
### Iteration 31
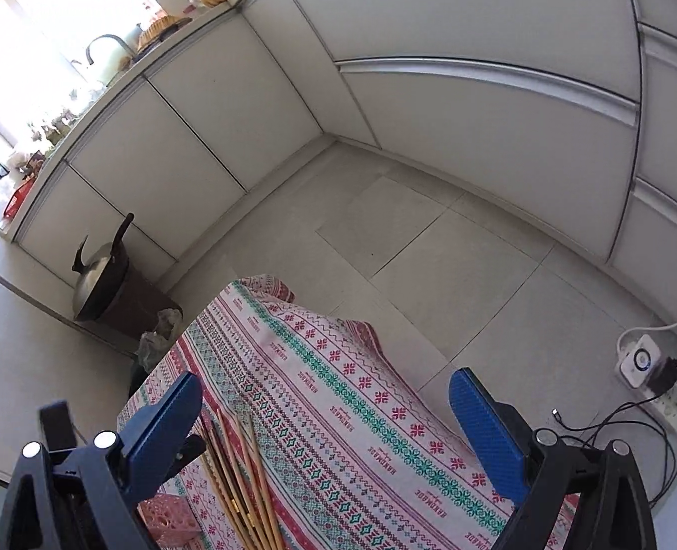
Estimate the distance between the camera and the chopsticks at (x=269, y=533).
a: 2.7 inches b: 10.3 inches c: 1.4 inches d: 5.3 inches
b: 10.3 inches


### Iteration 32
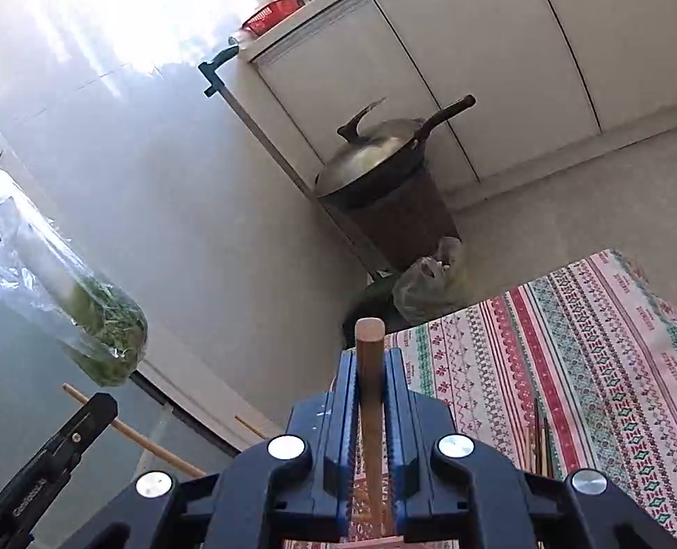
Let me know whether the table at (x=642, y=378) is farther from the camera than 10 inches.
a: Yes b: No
a: Yes

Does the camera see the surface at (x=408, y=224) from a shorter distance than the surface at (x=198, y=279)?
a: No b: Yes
a: No

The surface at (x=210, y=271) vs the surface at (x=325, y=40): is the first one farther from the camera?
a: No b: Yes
a: No


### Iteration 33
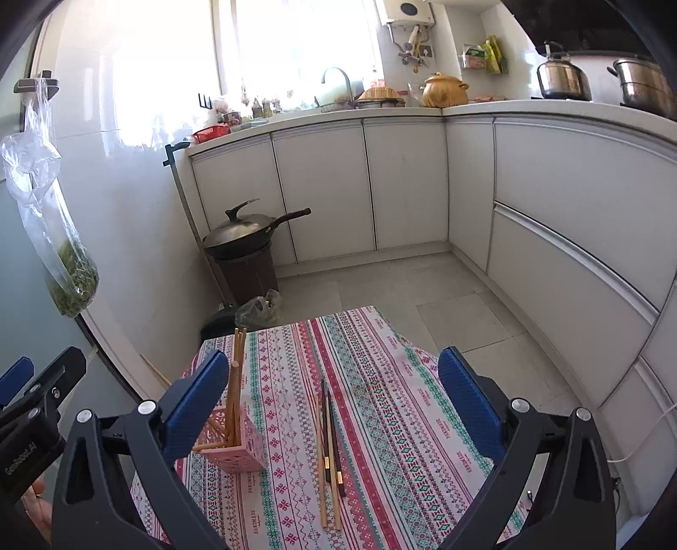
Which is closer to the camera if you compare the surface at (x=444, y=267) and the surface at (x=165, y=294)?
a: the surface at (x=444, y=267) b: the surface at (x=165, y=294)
b: the surface at (x=165, y=294)

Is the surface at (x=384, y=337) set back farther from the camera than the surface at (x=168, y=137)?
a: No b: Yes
a: No

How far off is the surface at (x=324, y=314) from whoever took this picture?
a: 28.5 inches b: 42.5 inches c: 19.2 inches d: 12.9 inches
b: 42.5 inches

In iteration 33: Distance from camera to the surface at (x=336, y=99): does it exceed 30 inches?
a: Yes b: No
a: Yes


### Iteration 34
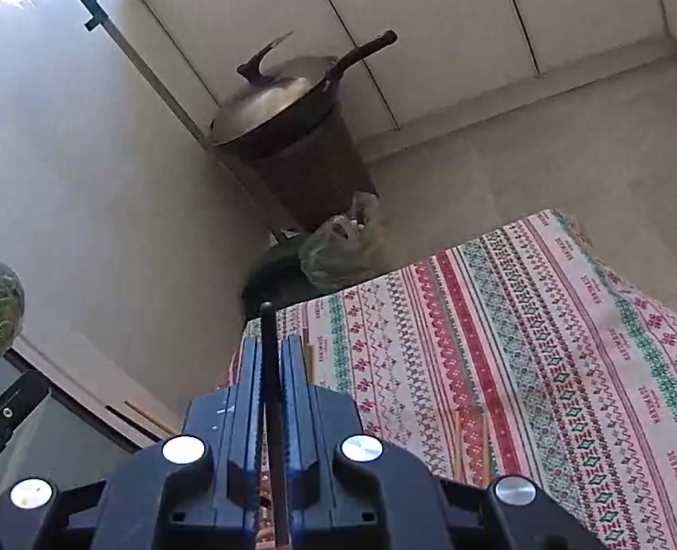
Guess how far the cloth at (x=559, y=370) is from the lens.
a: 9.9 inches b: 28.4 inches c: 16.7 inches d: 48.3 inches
c: 16.7 inches

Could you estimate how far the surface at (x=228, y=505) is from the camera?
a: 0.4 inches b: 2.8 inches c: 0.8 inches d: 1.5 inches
b: 2.8 inches

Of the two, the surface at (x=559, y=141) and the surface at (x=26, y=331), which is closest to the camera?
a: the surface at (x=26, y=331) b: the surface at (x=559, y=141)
a: the surface at (x=26, y=331)

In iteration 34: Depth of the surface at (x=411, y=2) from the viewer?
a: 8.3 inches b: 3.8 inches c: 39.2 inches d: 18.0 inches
c: 39.2 inches

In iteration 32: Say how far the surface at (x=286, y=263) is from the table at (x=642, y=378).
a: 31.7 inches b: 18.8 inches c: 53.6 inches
a: 31.7 inches

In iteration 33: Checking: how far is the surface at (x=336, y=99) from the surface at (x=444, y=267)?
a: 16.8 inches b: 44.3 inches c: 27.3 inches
b: 44.3 inches

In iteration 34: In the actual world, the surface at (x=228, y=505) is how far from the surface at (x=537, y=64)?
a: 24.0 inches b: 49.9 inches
b: 49.9 inches

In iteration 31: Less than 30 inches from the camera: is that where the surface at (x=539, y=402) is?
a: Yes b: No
a: Yes

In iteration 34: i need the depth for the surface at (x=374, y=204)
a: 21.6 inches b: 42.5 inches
b: 42.5 inches

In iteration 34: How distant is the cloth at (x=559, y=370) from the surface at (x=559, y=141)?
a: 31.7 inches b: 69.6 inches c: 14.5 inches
a: 31.7 inches

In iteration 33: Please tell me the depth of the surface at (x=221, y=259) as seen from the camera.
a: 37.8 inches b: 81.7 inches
a: 37.8 inches

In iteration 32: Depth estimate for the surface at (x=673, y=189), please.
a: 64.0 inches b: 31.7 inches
b: 31.7 inches

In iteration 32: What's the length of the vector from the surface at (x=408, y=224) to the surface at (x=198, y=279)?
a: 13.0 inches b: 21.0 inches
b: 21.0 inches

